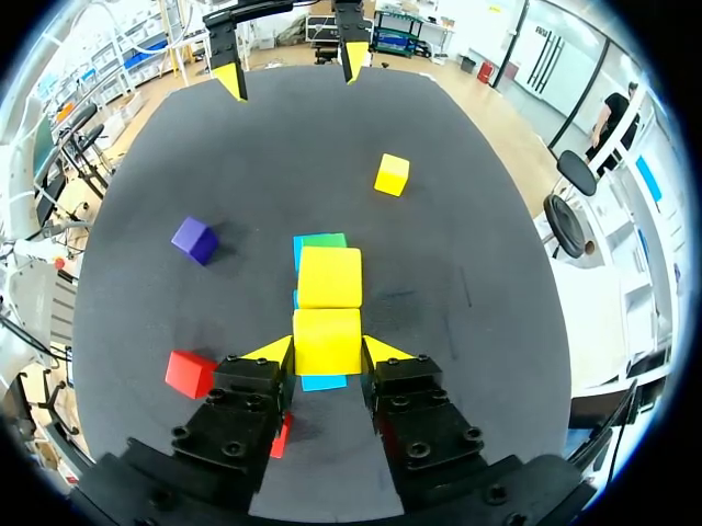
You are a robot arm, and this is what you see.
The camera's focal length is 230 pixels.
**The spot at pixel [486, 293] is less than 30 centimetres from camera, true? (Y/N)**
Y

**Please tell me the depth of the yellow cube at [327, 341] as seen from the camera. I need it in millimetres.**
It's about 90 millimetres away.

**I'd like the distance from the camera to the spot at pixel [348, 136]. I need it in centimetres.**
28.5 centimetres, roughly.

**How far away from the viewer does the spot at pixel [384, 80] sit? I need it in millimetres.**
Approximately 384 millimetres.

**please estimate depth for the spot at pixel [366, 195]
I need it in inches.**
Approximately 9.6 inches.

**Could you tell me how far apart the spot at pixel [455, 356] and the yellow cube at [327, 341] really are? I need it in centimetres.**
The distance is about 15.4 centimetres.

